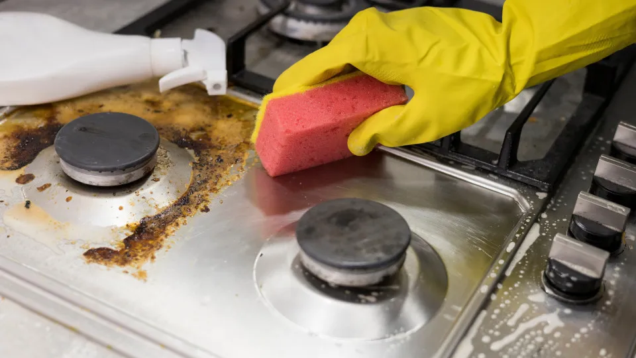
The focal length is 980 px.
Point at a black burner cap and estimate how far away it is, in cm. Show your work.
Location: (353, 235)
Endpoints: (296, 231), (410, 237)
Size in pixels = √((410 - 296)² + (237 - 231)²) = 114 px
True size ≈ 6.6 cm
Distance from the camera = focal length × true size / size in pixels = 980 × 6.6 / 114 = 56.7 cm
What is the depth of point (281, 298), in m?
0.578
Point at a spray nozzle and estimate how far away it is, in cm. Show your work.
Location: (197, 63)
Endpoints: (153, 64), (224, 62)
Size in pixels = √((224 - 153)² + (64 - 62)²) = 71 px
True size ≈ 5.2 cm
Distance from the camera = focal length × true size / size in pixels = 980 × 5.2 / 71 = 71.8 cm
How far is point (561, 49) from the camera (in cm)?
64.0
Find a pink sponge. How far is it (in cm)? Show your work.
Location: (318, 122)
Endpoints: (257, 151), (400, 86)
Size in pixels = √((400 - 257)² + (151 - 86)²) = 157 px
True size ≈ 10.3 cm
Distance from the camera = focal length × true size / size in pixels = 980 × 10.3 / 157 = 64.3 cm
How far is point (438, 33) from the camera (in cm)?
64.7
